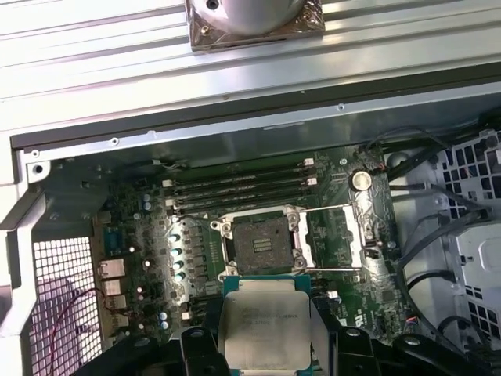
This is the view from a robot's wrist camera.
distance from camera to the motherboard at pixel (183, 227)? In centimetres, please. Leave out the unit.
33.0

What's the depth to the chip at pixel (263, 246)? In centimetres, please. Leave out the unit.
32.4

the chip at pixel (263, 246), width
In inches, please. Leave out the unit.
2.3

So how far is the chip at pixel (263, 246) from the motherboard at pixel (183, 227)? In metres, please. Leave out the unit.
0.087

